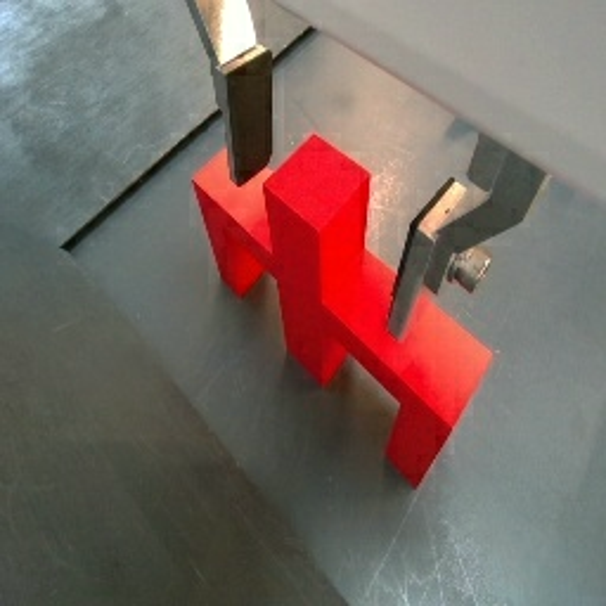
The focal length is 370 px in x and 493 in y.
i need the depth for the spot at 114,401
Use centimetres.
approx. 17.9 centimetres

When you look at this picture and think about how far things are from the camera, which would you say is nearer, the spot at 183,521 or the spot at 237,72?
the spot at 237,72

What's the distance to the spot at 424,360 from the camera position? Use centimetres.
approx. 14.4 centimetres

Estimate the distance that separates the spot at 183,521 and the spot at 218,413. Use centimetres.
approx. 6.6 centimetres

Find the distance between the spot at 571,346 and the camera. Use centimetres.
approx. 21.4 centimetres

